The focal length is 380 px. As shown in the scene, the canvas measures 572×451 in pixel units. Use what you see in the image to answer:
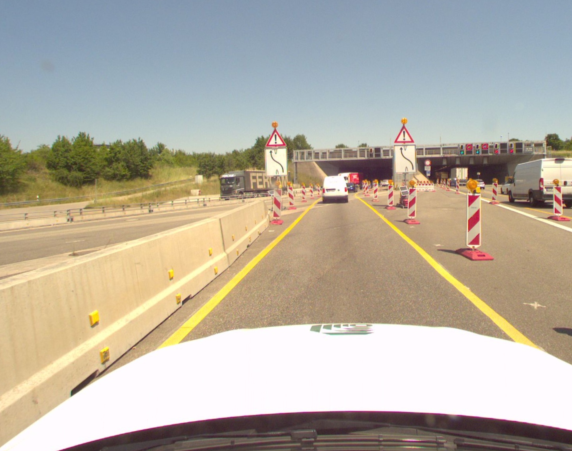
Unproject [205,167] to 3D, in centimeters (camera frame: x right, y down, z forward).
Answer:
(-1394, -1052, 7081)

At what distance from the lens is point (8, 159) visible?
54.1m

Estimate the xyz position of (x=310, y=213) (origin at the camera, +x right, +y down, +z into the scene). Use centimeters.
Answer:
(126, -59, 1822)

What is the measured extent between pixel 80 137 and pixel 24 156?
844 centimetres

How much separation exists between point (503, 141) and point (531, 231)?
73.3 m

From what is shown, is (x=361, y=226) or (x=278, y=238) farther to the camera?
(x=361, y=226)

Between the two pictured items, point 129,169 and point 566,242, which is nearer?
point 566,242

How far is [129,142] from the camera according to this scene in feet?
238

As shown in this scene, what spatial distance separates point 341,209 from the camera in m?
20.0

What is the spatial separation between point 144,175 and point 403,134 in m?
67.2

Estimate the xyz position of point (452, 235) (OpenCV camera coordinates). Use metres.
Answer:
(4.69, 0.28, 10.29)

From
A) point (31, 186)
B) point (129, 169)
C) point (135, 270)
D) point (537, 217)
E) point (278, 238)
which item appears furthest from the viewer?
point (129, 169)

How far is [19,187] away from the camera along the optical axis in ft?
178

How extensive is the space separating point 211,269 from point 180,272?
1.08 meters

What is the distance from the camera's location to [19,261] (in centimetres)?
906

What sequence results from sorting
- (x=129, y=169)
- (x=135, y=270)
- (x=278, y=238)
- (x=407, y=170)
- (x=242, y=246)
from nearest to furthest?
1. (x=135, y=270)
2. (x=242, y=246)
3. (x=278, y=238)
4. (x=407, y=170)
5. (x=129, y=169)

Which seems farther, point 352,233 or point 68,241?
point 68,241

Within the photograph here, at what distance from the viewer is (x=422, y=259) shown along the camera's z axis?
7328mm

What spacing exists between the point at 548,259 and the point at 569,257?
62 cm

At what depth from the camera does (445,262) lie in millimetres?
7294

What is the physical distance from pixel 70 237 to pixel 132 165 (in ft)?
215

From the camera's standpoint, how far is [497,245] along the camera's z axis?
846 centimetres

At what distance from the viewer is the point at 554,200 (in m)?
13.2
